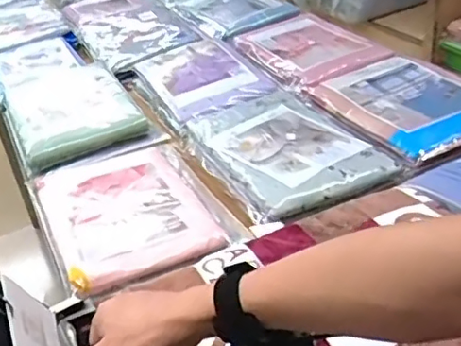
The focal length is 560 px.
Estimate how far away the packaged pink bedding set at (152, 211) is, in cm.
103.2
